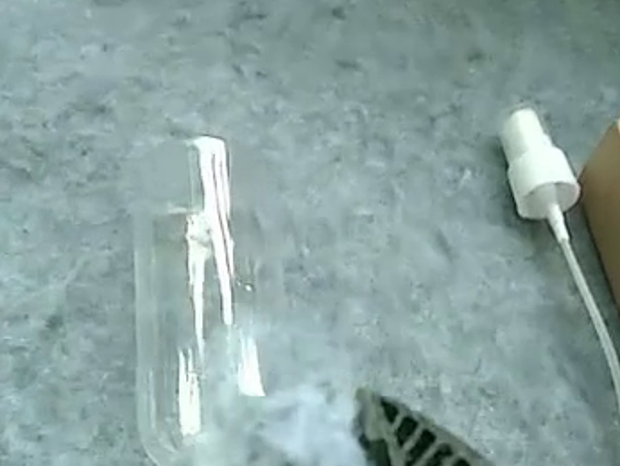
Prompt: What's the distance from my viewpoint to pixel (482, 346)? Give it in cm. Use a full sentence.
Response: Pixel (482, 346) sits 26.2 centimetres from the camera.

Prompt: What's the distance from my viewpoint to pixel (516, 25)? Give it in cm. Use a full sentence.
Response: Pixel (516, 25) sits 34.6 centimetres from the camera.

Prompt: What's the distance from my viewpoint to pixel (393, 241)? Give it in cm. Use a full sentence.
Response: Pixel (393, 241) sits 28.0 centimetres from the camera.

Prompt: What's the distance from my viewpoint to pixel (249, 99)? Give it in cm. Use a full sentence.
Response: Pixel (249, 99) sits 30.5 centimetres from the camera.

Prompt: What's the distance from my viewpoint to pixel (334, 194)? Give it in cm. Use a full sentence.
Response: Pixel (334, 194) sits 28.8 centimetres from the camera.

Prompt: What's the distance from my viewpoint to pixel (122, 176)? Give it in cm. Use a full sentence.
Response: Pixel (122, 176) sits 28.1 centimetres from the camera.

